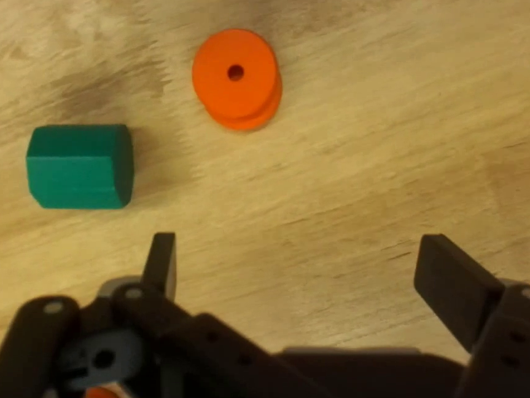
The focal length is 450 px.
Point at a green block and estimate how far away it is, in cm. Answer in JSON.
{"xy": [80, 167], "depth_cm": 18.9}
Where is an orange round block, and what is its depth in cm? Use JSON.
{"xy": [236, 78], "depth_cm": 19.6}
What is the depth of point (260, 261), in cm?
23.4
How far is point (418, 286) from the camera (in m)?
0.160
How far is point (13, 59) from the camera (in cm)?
21.9
